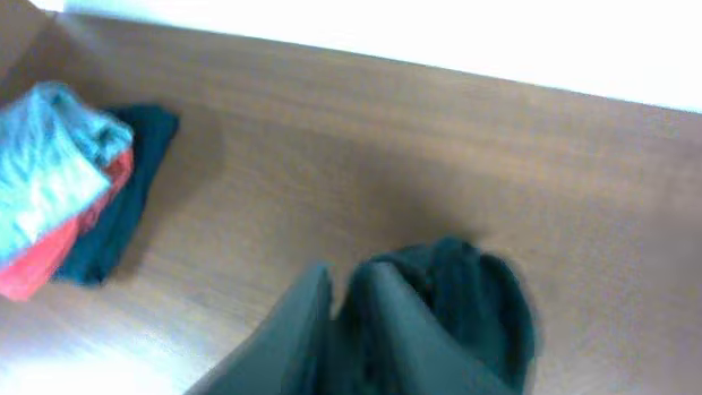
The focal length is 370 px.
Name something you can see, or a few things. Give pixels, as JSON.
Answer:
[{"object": "dark T-shirt", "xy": [472, 290]}]

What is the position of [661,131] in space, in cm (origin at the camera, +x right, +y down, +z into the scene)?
(36.5, -7.7, 42.8)

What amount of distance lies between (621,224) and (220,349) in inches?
18.96

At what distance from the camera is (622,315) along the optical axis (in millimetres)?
367

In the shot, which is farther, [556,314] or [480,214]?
[480,214]

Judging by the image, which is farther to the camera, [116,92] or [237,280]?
[116,92]

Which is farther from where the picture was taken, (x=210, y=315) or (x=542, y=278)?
(x=210, y=315)

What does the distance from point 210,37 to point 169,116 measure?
0.605ft

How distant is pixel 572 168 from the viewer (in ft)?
1.426

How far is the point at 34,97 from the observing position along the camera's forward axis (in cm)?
48.3

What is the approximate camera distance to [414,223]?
1.478 feet

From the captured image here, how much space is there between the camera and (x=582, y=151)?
0.440 meters

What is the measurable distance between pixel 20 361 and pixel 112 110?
401 mm

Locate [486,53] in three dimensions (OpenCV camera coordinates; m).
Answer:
(0.178, -0.189, 0.481)

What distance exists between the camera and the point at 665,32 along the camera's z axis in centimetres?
37.5

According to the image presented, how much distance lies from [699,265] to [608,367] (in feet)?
0.465

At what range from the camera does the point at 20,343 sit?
50.6cm

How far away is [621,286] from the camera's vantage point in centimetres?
37.7
